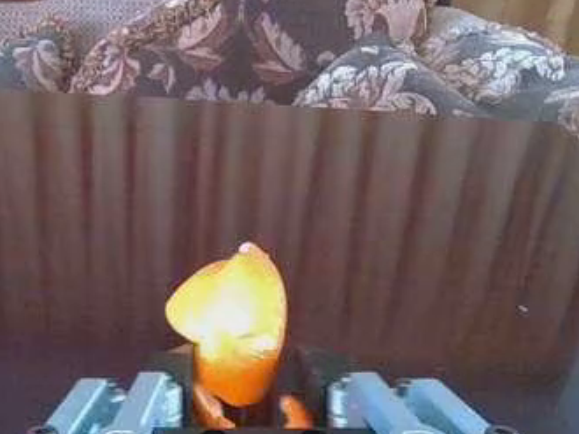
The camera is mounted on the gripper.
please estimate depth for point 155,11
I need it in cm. 136.1 cm
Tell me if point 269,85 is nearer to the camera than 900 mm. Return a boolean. false
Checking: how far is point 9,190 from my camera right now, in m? 0.331 m
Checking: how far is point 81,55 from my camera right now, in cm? 145.2 cm
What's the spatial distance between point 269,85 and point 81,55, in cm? 43.6 cm
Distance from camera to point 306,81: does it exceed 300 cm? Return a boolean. false
